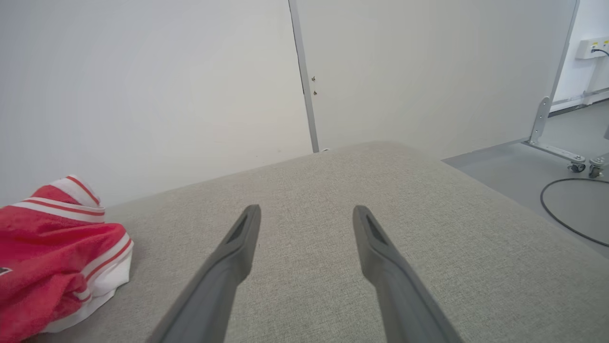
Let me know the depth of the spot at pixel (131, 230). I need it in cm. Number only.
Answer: 33.1
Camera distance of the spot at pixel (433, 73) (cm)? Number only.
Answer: 69.7
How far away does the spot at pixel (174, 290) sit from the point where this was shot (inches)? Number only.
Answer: 9.0
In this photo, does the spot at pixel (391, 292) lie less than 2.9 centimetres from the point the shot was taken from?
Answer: No.
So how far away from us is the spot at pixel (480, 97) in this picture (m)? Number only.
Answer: 0.761
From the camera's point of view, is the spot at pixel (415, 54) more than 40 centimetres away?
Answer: Yes.
